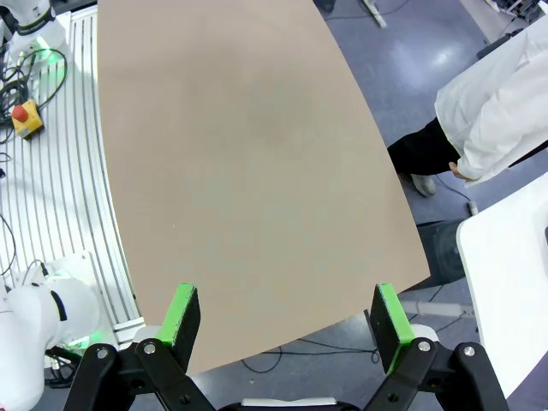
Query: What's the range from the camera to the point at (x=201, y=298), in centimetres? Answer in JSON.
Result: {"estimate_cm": 53.7}
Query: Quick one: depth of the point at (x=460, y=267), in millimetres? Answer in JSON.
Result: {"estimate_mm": 1210}
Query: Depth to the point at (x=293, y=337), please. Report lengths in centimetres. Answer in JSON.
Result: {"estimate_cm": 55.9}
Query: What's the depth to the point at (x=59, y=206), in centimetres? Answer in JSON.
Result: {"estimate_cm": 63.5}
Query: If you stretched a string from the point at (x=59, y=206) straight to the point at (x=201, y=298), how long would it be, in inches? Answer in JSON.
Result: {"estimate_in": 17.4}
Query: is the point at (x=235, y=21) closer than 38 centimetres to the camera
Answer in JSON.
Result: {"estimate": false}
